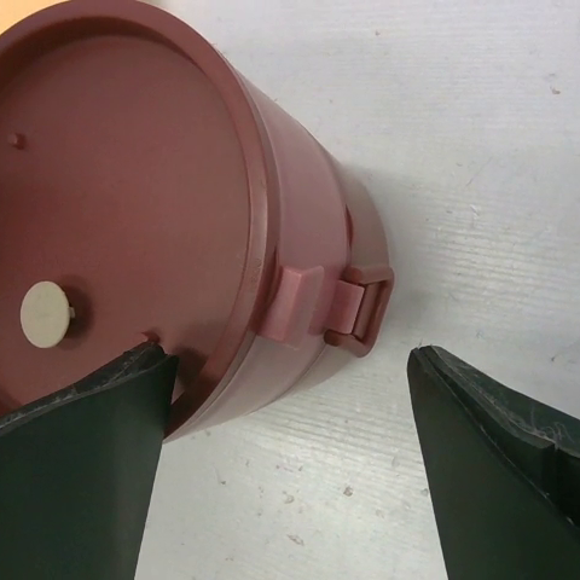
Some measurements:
Which half of the photo would a careless crop have to discard to lose the maroon disc lid, right or left?
left
Suppose the photo is turned upside down. Does the maroon disc lid end up nearer the top than the small pale round button at pixel (45, 314)?
no
If you stood where the camera is, facing the same way, which way, left or right, would you turn your head to look straight at the maroon disc lid?
left
Relative to the small pale round button at pixel (45, 314), is steering to the right a move away from or toward it?
away from
